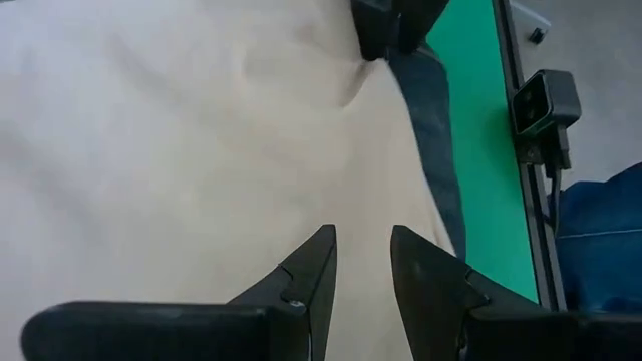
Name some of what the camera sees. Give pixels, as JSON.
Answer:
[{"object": "tan trousers", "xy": [201, 150]}]

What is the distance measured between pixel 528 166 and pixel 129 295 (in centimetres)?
33.0

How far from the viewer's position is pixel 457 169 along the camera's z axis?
0.981ft

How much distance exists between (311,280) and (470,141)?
0.287 meters

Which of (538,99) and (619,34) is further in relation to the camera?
(619,34)

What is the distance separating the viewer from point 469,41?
0.353 metres

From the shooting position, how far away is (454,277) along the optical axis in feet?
0.224

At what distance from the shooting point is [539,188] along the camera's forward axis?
0.956ft

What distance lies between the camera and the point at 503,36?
35.4 cm

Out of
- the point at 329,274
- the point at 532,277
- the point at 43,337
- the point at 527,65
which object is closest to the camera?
the point at 43,337

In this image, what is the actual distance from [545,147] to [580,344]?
0.300 metres

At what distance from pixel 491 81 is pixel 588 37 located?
157.5 centimetres

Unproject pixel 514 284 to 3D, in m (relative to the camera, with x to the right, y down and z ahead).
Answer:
(0.155, 0.082, 0.262)

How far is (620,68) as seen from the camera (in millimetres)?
1362

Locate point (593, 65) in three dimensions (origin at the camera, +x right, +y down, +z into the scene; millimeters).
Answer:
(1149, -504, 1369)

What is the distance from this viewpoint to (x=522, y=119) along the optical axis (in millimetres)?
294

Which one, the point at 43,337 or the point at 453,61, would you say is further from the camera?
the point at 453,61

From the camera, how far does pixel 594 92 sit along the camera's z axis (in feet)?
4.333
